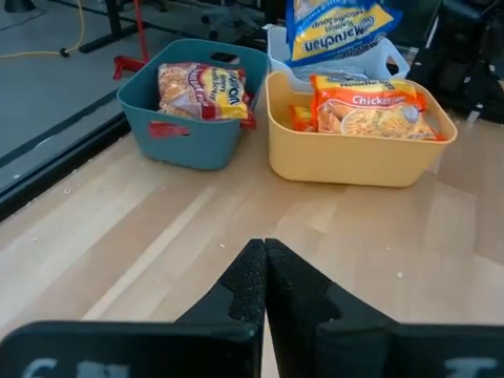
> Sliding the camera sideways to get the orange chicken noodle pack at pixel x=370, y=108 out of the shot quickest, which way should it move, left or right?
left
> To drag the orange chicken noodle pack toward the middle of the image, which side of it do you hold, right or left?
left
